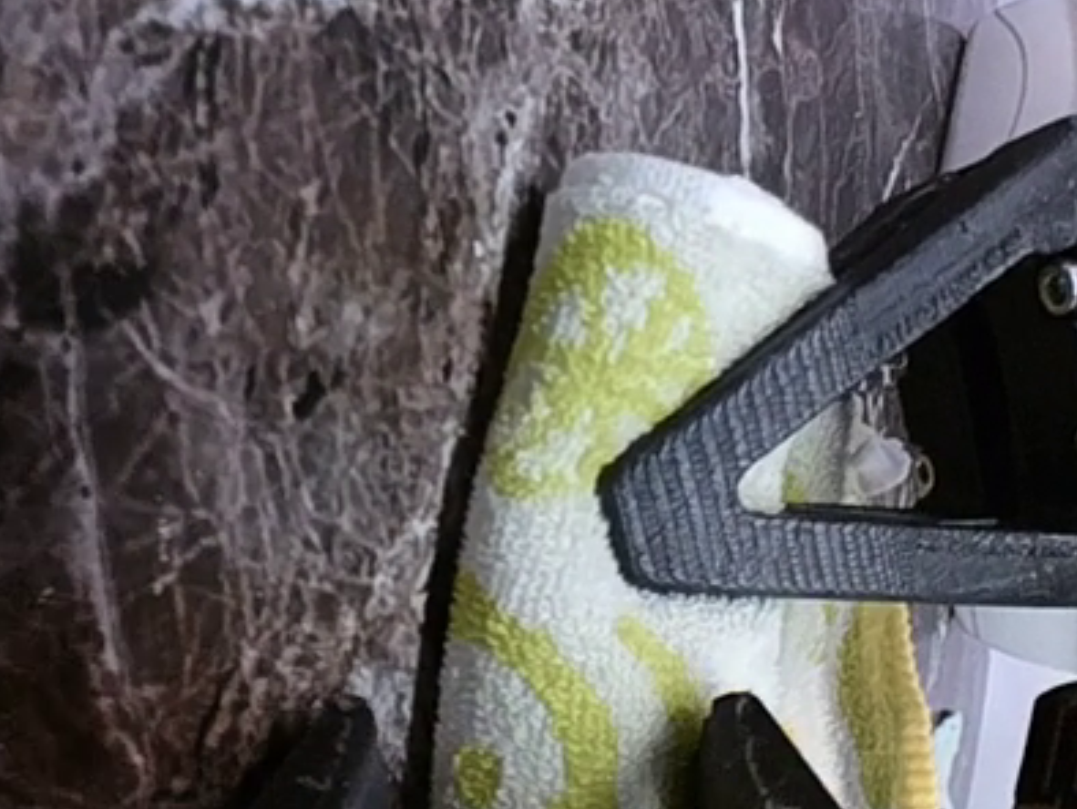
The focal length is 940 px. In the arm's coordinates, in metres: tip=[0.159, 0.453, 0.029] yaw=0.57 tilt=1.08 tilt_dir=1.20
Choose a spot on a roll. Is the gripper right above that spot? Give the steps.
Roll: pixel (531, 553)
Going straight down, the gripper lands at: (540, 740)
Offset right in the picture ≈ 0.004 m
Offset up in the picture ≈ 0.021 m
Picture right, in the arm's axes = (cos(yaw), sin(yaw)) = (cos(0.57), sin(0.57)) = (0.842, 0.540)
Picture up, in the arm's axes = (-sin(yaw), cos(yaw)) = (-0.540, 0.842)
Move = offset right × picture right + offset up × picture up = 0.004 × (0.842, 0.540) + 0.021 × (-0.540, 0.842) = (-0.008, 0.020) m
Target = tip + move = (0.159, 0.453) + (-0.008, 0.020) = (0.151, 0.473) m
Distance to move = √((-0.008)² + 0.020²) = 0.022 m
Lined up (within 0.02 m)? 0.022 ≥ 0.02, so no
